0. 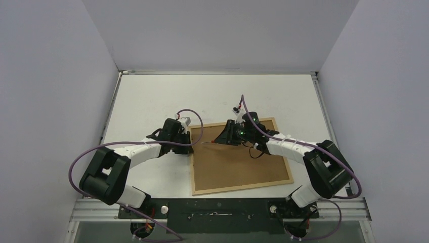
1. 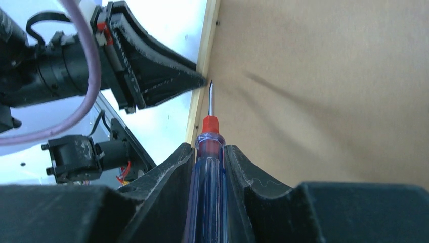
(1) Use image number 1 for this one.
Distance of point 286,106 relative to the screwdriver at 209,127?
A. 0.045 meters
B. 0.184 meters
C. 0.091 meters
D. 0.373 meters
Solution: C
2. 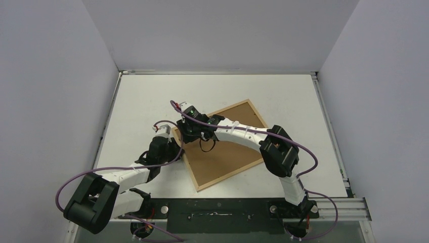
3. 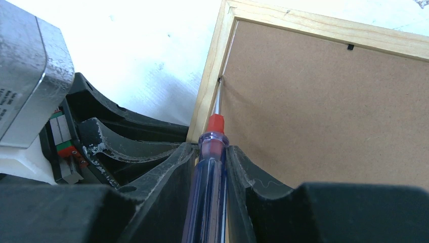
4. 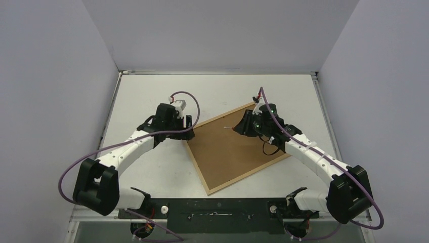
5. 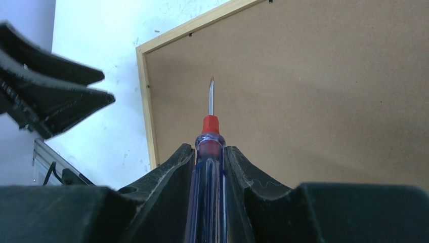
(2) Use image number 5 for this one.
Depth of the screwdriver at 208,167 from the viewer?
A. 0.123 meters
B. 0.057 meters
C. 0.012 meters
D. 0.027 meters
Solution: A
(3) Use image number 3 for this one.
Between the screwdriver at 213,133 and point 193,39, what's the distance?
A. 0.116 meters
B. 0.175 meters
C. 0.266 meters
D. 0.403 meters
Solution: A
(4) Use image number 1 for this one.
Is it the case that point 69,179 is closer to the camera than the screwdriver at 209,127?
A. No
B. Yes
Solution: A
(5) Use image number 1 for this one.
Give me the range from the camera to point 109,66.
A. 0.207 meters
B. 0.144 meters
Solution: A
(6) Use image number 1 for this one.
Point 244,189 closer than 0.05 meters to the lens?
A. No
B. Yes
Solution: A
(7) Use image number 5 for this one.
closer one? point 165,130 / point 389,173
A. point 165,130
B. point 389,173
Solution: B
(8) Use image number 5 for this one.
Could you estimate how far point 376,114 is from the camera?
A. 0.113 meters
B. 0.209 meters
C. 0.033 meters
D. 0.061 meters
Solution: B
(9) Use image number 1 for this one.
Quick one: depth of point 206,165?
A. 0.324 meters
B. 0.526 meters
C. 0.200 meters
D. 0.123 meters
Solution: D
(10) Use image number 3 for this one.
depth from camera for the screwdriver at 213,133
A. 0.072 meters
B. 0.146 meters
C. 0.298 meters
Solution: B
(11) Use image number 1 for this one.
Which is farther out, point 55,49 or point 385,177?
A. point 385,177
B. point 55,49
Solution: B
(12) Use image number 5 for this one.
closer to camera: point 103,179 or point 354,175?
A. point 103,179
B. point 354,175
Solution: B
